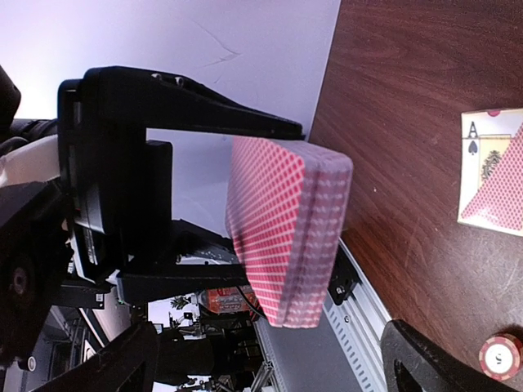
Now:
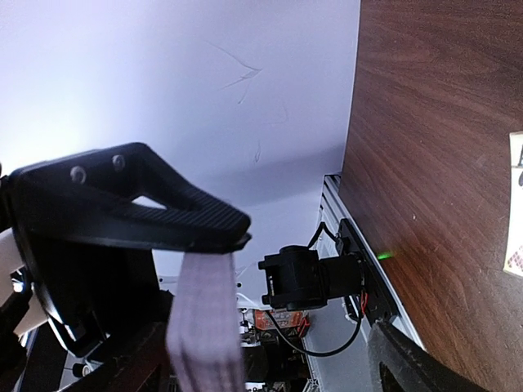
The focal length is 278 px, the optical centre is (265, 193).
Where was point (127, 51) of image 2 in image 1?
[116, 20]
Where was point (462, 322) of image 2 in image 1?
[421, 278]
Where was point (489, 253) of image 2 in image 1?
[443, 214]
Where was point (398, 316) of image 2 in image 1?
[358, 283]
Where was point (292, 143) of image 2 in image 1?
hidden
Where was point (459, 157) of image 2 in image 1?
[418, 136]
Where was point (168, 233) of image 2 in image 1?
moved
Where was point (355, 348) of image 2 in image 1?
hidden
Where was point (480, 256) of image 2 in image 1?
[436, 217]
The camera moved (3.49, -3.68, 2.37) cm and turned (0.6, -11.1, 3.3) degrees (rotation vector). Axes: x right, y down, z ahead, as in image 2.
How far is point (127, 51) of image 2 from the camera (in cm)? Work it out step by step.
In image 1: (116, 20)
Lens distortion: too large to triangulate
Estimated depth ≈ 37.0 cm
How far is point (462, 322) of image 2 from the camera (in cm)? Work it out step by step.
In image 1: (421, 278)
Lens distortion: too large to triangulate
Estimated depth ≈ 18.9 cm
